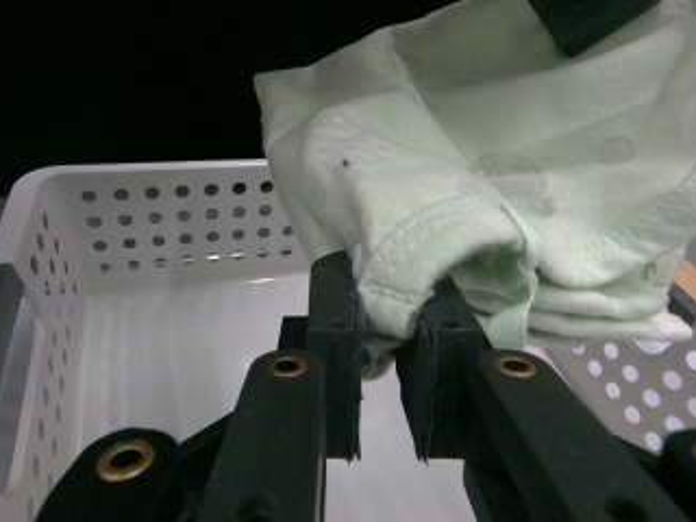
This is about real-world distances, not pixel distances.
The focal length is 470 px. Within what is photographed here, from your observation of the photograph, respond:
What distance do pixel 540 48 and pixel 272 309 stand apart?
0.684 ft

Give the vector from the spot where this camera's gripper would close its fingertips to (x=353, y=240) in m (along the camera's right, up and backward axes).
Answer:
(-0.004, 0.011, 0.009)

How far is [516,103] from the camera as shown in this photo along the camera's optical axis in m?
0.118

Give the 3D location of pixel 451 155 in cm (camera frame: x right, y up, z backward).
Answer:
(2.7, 2.8, -12.6)

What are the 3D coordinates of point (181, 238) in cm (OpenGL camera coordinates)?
(-9.3, 1.3, -26.1)

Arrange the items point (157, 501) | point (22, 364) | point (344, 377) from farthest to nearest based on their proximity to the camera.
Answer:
point (22, 364) → point (344, 377) → point (157, 501)

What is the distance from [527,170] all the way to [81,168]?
0.658ft

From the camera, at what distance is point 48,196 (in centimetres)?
21.6

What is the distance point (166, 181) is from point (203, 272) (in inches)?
2.56

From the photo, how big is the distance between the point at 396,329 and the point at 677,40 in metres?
0.080

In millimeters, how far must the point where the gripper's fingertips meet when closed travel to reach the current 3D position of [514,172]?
47

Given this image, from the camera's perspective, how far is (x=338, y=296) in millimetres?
88

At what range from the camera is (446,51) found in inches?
5.04

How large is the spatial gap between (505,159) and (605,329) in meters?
0.054

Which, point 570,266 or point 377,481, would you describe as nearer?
point 570,266

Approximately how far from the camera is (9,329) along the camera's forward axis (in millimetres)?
162

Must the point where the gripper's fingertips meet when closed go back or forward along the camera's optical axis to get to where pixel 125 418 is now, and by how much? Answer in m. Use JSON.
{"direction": "forward", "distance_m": 0.105}

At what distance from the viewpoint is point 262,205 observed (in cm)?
26.4

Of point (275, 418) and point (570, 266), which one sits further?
point (570, 266)

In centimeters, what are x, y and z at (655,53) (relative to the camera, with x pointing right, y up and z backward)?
(6.3, 4.2, -9.7)

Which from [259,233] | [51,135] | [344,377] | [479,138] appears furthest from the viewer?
[51,135]

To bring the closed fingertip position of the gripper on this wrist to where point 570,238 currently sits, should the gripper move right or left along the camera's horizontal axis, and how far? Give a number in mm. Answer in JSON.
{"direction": "right", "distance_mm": 45}

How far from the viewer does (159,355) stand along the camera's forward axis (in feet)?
0.807

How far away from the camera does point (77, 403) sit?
0.217m

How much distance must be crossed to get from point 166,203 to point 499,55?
183 mm

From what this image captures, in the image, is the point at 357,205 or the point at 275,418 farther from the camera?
the point at 357,205

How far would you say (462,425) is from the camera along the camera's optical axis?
0.078 metres
